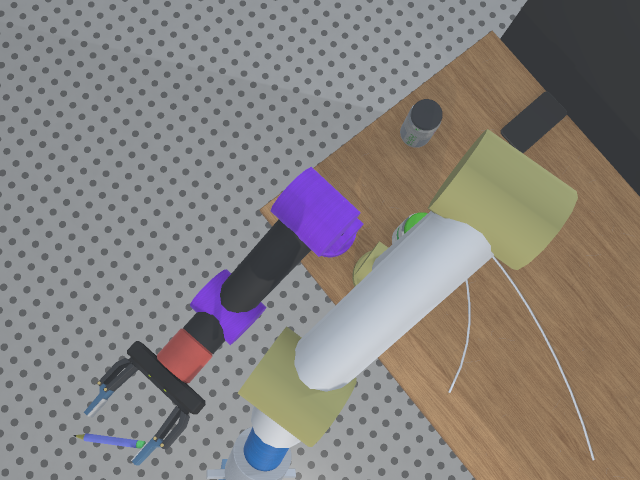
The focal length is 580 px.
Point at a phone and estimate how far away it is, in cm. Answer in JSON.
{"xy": [533, 122], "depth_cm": 126.2}
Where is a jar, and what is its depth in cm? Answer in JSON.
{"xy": [421, 123], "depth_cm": 113.4}
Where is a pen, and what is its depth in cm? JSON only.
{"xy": [111, 440], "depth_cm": 85.2}
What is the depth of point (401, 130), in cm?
123.1
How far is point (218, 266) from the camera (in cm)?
207.0
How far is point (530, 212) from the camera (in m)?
0.450
